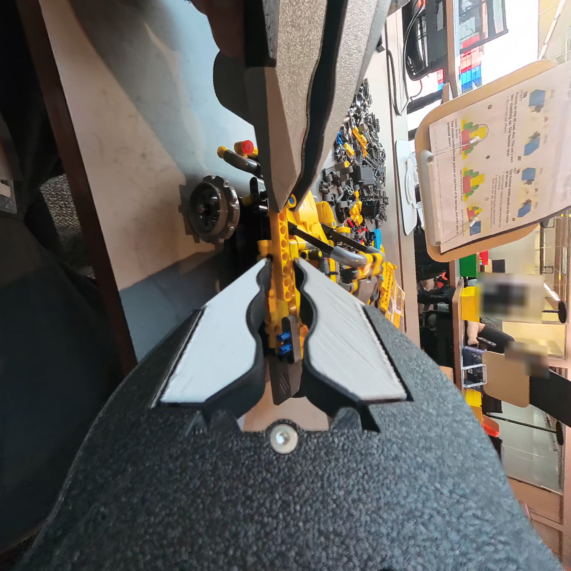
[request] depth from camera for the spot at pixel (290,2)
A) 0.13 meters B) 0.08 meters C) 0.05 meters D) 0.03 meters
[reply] B
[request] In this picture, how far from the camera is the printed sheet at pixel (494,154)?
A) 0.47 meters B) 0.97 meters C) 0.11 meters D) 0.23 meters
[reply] A
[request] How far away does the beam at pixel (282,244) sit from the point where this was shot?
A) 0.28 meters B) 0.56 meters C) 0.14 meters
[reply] C
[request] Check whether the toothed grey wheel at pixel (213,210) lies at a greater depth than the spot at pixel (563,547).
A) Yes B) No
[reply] B
